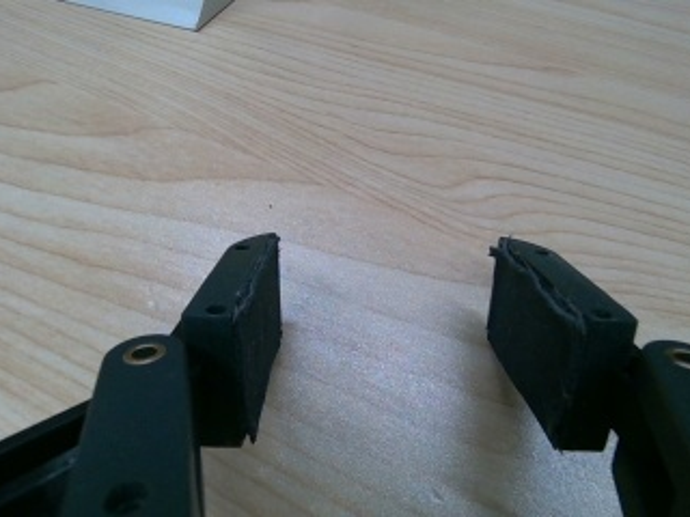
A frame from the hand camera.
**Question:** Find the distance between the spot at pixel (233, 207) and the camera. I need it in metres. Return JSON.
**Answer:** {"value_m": 0.130}

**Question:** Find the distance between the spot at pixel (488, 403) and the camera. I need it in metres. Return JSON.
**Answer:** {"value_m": 0.099}

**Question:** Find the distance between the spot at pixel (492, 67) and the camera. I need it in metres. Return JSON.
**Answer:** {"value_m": 0.173}

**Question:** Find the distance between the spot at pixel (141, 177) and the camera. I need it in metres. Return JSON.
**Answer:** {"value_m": 0.137}

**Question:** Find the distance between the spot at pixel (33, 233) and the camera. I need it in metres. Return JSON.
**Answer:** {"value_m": 0.124}

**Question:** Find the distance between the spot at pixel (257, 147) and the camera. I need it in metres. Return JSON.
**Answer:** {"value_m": 0.145}

